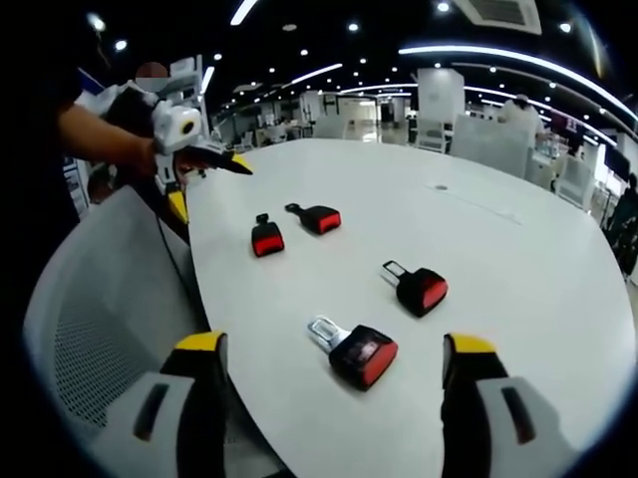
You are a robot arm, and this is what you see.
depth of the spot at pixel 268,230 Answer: approx. 13 in
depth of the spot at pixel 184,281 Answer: approx. 12 in
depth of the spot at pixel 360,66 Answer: approx. 167 in
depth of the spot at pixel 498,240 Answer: approx. 12 in
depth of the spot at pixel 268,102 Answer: approx. 206 in
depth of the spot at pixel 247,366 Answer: approx. 7 in
